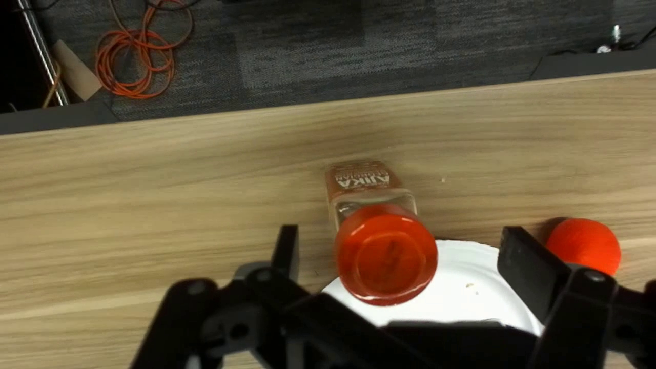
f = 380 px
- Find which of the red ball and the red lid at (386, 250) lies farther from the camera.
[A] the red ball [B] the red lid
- A
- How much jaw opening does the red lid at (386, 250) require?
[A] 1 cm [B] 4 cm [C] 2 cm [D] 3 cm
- B
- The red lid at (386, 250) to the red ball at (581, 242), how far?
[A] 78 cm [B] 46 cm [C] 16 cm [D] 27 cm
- C
